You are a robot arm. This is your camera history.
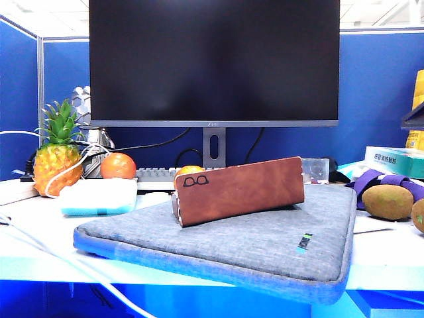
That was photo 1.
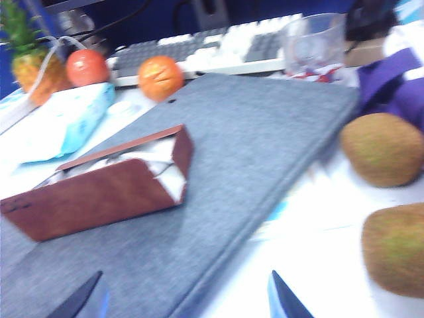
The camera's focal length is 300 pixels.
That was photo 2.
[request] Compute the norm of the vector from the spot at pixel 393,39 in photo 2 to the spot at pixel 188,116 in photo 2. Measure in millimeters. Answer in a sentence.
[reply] It's about 252 mm.
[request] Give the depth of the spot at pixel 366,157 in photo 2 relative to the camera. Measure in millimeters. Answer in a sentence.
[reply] The camera is 247 mm from the spot at pixel 366,157 in photo 2.
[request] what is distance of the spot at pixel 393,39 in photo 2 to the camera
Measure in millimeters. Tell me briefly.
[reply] 334 mm, roughly.
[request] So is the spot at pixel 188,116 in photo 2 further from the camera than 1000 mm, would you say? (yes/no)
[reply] No.
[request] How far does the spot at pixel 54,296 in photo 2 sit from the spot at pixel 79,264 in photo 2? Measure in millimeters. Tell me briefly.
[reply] 28 mm
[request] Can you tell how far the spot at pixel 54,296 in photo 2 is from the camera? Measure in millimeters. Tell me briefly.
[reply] Around 235 mm.
